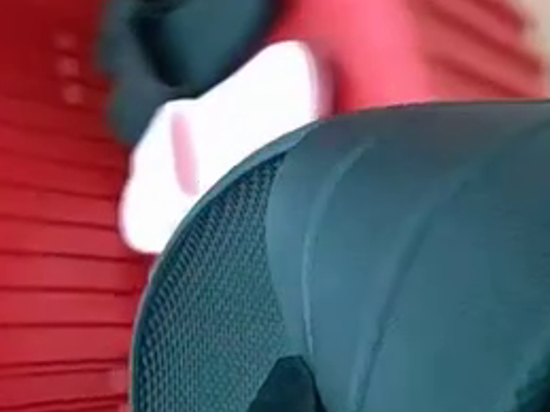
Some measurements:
Q1. I need to know which is nearer the camera, pixel 234,49 or pixel 275,300.
A1. pixel 275,300

Q2. I need to know which is nearer the camera, pixel 162,404 or pixel 262,103.
A2. pixel 162,404

Q3. I need to know which is nearer the camera, pixel 313,18 or pixel 160,362.
A3. pixel 160,362

Q4. How far is it from pixel 160,362 over to pixel 262,103, in cm?
A4. 40.3 cm

Q5. How far away does pixel 328,73 sit from the point where this was shot, in cm?
A5. 51.9 cm

Q6. what's the real distance pixel 328,73 to pixel 313,18
Answer in cm.
A6. 5.7 cm

Q7. how far is it pixel 275,300 to pixel 234,49
Answer in cm.
A7. 46.5 cm

